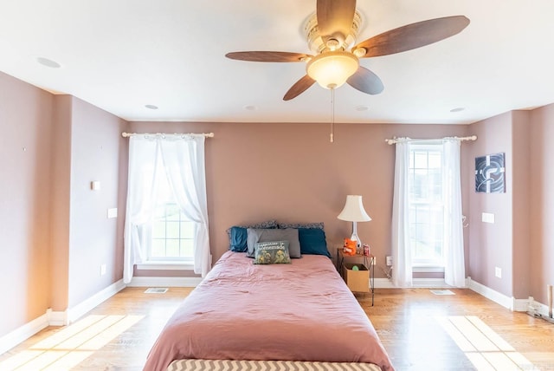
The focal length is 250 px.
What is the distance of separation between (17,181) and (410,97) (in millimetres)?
3899

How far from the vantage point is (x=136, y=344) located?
228 centimetres

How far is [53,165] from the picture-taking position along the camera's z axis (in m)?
2.61

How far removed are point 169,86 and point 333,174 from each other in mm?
2336

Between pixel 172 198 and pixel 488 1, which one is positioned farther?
pixel 172 198

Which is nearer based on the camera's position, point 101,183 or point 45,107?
point 45,107

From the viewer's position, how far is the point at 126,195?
3.55 m

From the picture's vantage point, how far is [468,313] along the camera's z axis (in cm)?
287

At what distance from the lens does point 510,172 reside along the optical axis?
2.99m

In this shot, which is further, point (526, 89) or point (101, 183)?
point (101, 183)

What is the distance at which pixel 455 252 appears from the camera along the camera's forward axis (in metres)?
3.45

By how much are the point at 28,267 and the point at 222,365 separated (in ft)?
7.63

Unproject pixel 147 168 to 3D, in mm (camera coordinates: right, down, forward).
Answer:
(-1855, -242, 3594)

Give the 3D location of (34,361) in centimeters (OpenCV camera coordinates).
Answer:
(-198, 143, 204)

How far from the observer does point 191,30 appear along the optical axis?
157cm

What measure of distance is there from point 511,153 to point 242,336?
3.59m

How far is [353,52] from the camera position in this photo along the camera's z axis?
136cm

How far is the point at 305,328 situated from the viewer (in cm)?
147

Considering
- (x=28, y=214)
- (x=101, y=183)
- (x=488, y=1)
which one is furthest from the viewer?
(x=101, y=183)

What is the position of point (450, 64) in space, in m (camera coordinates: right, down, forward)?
(1.35, -0.94, 1.95)

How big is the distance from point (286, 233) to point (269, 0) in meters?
2.40

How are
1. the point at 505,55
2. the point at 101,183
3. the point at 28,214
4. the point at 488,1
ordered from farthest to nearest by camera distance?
the point at 101,183 → the point at 28,214 → the point at 505,55 → the point at 488,1

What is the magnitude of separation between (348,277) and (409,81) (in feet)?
7.44
